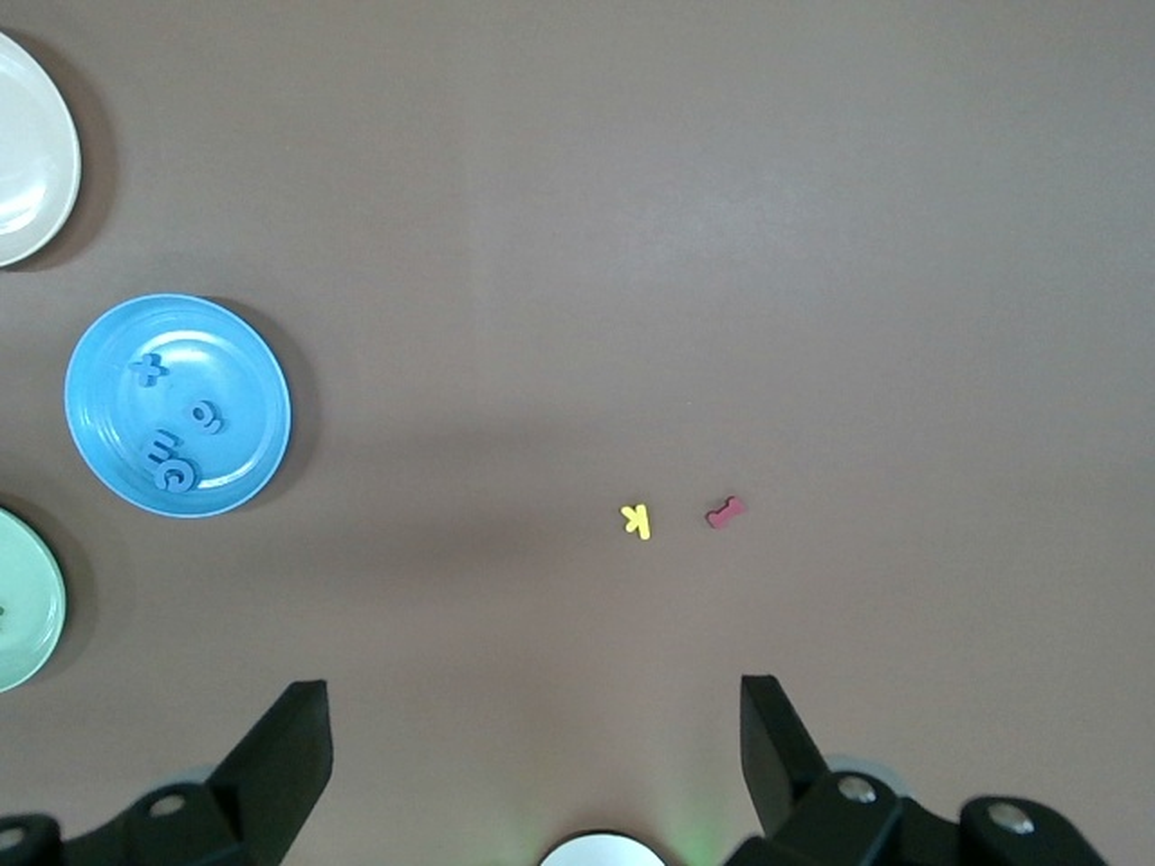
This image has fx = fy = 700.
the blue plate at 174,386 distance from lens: 62 centimeters
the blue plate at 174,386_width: 20 centimeters
